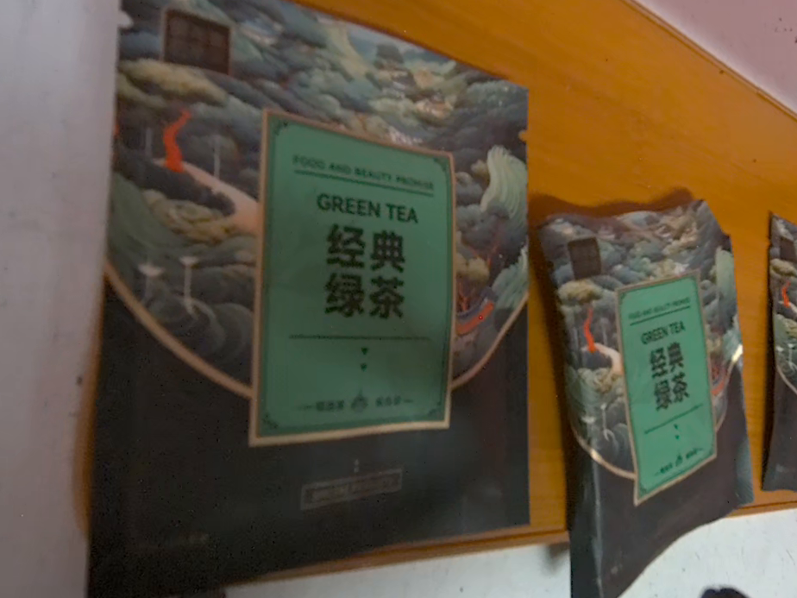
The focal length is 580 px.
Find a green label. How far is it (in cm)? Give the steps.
Pixel: (354, 336)
Opposite edges: (349, 434), (361, 138)
Apparent size = sqrt((361 - 349)^2 + (434 - 138)^2) = 296 px
Physical size ≈ 4.9 cm
Distance from the camera = focal length * physical size / apparent size = 580 * 4.9 / 296 = 9.6 cm
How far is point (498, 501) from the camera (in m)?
0.120
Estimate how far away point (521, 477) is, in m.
0.123
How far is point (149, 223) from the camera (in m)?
0.085
